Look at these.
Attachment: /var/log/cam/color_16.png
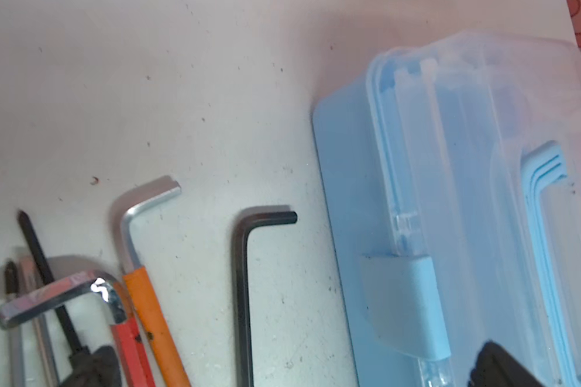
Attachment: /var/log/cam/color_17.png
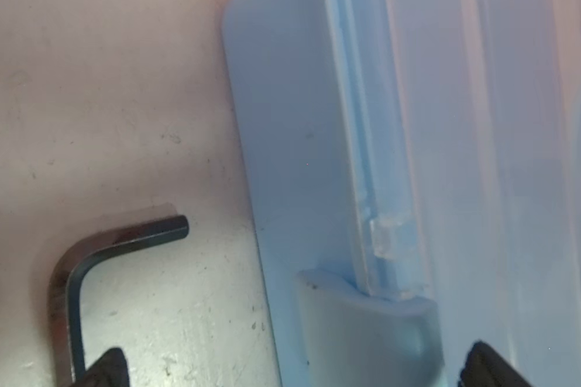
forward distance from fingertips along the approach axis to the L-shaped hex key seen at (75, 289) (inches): 1.2
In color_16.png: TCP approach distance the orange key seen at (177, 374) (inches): 2.7
